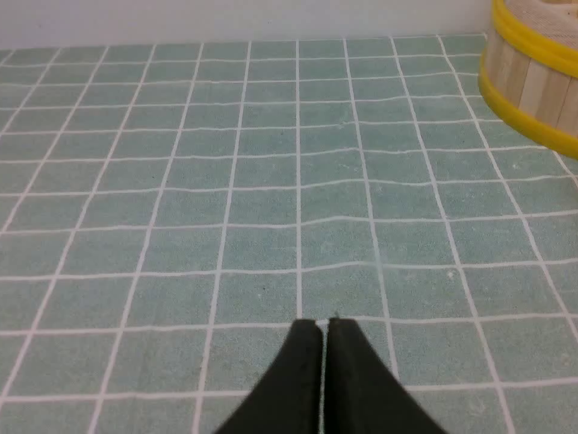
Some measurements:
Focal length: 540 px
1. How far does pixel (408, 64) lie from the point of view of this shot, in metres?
0.510 metres
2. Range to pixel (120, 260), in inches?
13.0 inches
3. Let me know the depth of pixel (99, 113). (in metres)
0.462 metres
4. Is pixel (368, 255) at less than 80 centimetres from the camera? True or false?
true
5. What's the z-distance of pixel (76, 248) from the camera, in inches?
13.4 inches
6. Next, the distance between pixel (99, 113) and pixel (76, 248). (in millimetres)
164 millimetres
